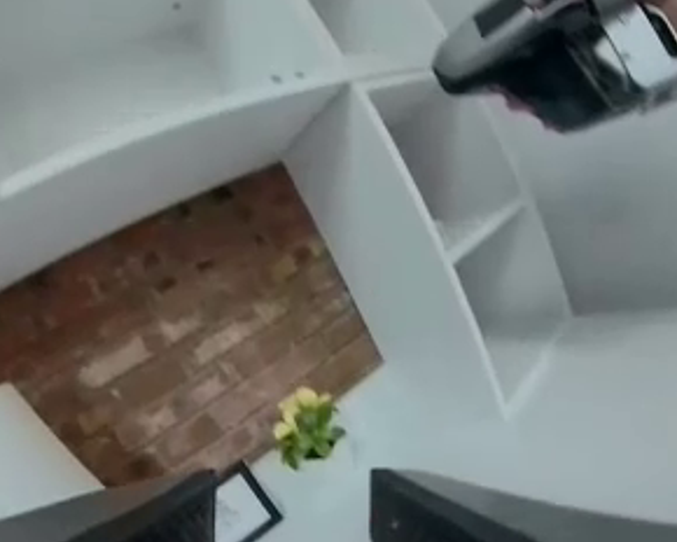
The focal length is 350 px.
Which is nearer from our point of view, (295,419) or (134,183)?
(134,183)

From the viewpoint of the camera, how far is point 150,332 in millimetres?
520

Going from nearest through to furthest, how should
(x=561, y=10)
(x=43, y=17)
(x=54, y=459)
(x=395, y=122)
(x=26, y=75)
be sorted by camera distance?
(x=561, y=10) → (x=54, y=459) → (x=43, y=17) → (x=26, y=75) → (x=395, y=122)

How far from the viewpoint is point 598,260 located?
2.405 feet

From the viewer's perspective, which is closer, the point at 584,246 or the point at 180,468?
the point at 180,468

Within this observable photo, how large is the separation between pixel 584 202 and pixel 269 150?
0.694 meters

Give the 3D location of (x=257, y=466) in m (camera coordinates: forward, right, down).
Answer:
(0.510, -0.125, 0.317)

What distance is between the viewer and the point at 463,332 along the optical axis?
1.569 ft

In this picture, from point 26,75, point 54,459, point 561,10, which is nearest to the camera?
point 561,10

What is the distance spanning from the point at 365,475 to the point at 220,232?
1.571ft

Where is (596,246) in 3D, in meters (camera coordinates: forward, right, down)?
(0.735, 0.593, -0.063)

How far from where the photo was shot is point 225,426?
561 mm

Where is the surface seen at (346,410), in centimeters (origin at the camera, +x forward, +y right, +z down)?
(60.1, 1.8, 24.8)

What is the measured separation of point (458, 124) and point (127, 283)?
64.2 centimetres

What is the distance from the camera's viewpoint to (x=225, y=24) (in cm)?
49.6

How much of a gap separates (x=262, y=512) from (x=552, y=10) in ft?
2.134

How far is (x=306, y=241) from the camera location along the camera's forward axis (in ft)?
2.296

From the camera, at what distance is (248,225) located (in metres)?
0.640

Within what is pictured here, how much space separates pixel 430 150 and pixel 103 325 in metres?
0.678

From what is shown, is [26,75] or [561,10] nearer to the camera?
[561,10]

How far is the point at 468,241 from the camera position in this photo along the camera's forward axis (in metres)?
0.491

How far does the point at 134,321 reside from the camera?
50.9cm

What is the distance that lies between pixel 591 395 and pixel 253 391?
1.786ft
